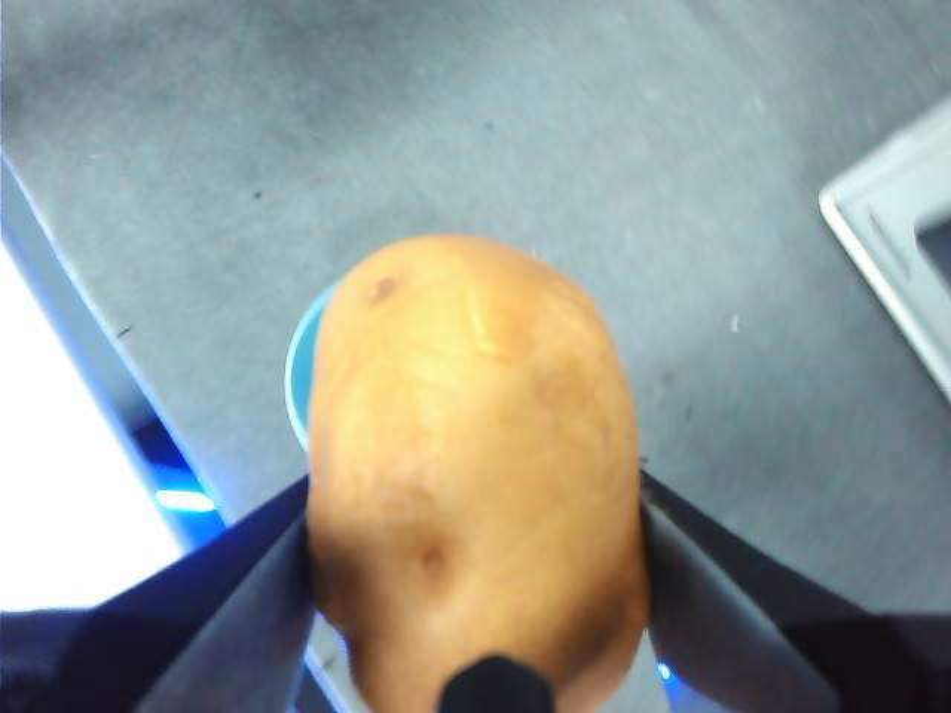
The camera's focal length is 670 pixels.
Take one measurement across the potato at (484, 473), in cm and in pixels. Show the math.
Real size ~ 5.3 cm
Opposite edges: (311, 473), (639, 473)
Apparent size = 639 - 311 = 328 px
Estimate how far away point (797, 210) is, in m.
0.425
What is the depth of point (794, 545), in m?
0.399
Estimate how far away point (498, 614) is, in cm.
8.8
